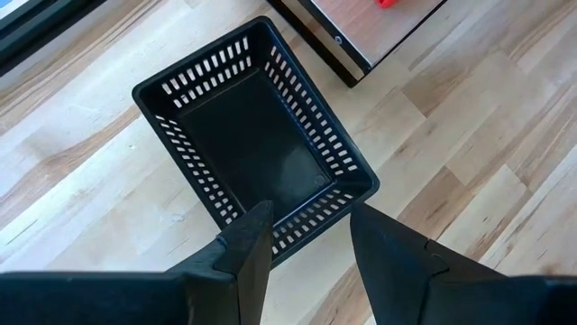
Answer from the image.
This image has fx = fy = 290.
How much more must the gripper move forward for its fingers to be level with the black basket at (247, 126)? The black basket at (247, 126) is 0.157 meters ahead.
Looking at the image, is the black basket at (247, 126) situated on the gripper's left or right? Left, I think.
